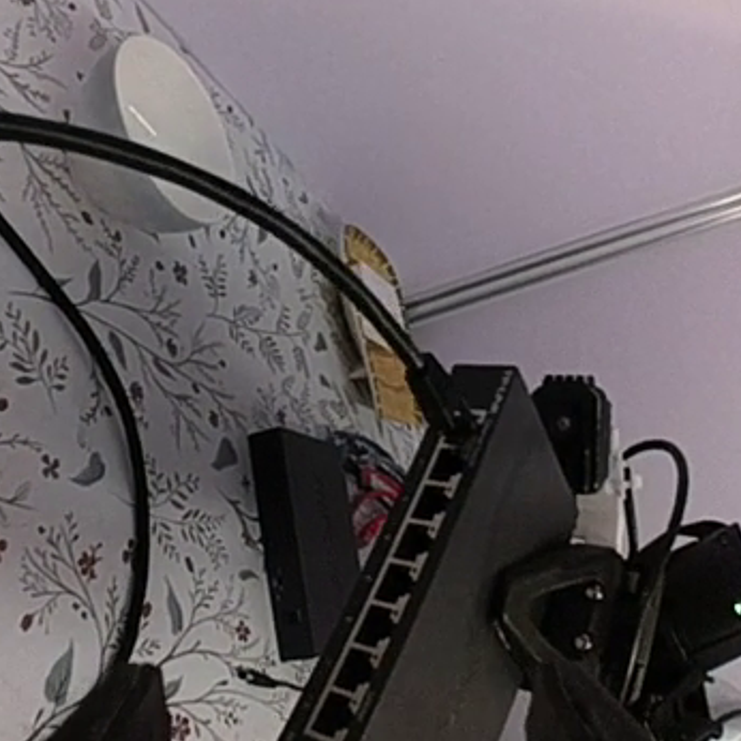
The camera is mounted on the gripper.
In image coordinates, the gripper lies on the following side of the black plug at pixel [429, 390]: left.
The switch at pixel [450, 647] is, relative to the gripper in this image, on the right.
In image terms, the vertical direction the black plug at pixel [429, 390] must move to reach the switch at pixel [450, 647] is down.
